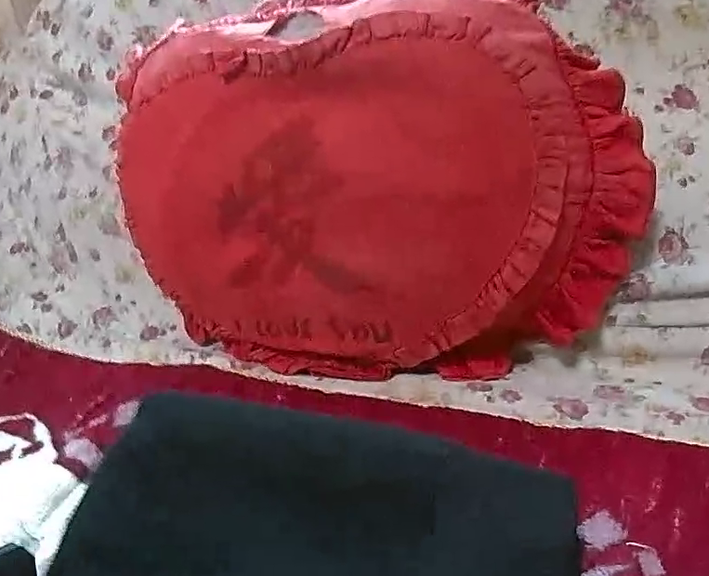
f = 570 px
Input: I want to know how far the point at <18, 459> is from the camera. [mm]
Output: 351
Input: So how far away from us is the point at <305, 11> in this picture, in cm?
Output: 38.9
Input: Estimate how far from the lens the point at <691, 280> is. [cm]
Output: 38.7
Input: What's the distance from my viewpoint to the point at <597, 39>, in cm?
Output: 44.5
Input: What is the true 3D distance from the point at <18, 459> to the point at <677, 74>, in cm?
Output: 61.0
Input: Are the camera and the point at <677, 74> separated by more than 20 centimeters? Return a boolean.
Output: True
